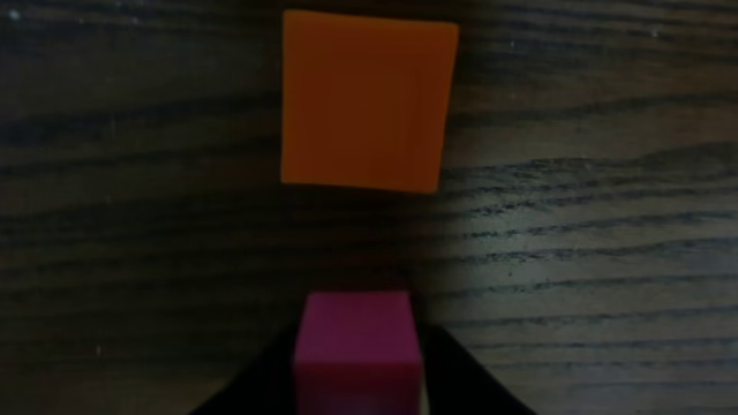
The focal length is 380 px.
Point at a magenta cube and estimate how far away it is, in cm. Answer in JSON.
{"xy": [354, 338], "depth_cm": 8.1}
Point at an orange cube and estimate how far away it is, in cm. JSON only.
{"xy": [369, 103], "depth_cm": 6.4}
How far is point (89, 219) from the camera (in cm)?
9.2
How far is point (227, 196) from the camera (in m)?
0.09
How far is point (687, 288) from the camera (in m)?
0.10
